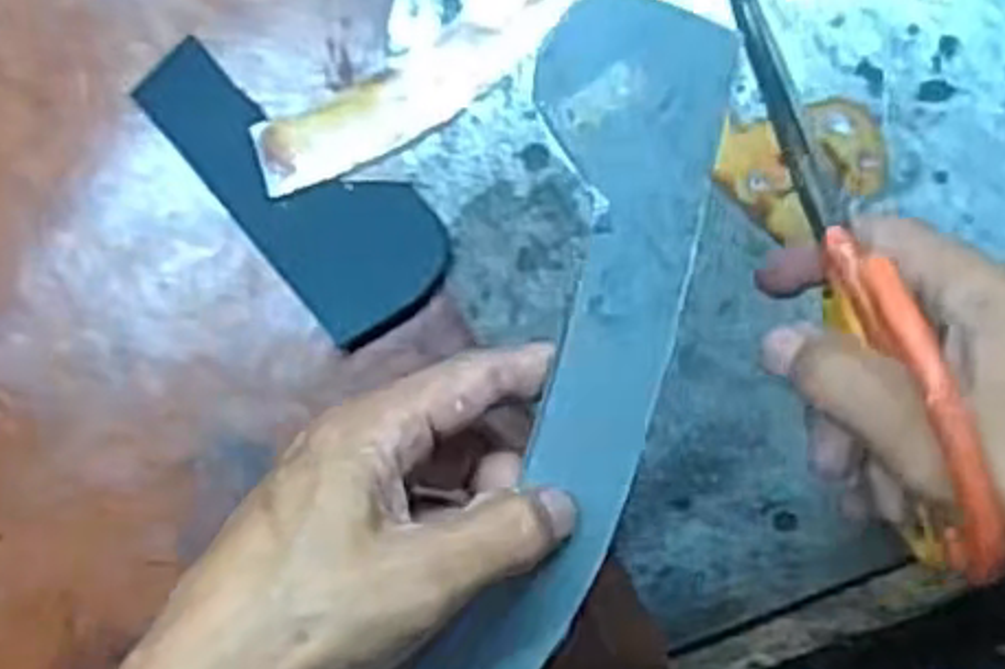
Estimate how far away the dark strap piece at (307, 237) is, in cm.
47.5
